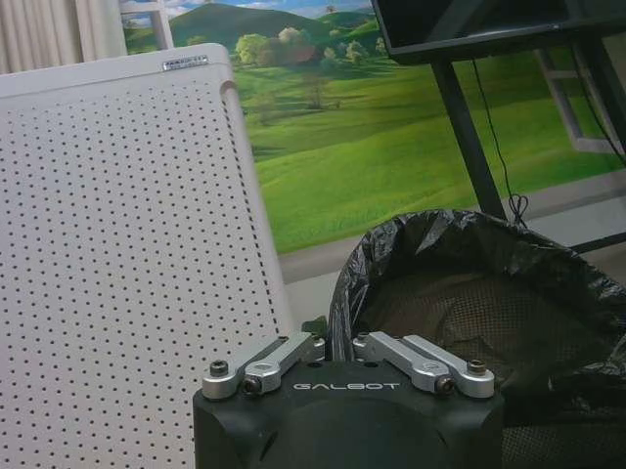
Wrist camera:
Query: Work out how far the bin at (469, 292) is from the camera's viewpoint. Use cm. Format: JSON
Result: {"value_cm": 28.0}
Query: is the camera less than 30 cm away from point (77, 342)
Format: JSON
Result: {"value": false}
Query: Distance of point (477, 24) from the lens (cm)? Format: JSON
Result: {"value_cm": 98.3}
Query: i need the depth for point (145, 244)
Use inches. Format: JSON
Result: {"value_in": 21.3}
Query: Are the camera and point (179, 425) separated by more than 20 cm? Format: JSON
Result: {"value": true}
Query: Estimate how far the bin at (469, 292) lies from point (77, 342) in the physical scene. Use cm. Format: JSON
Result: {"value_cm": 49.4}
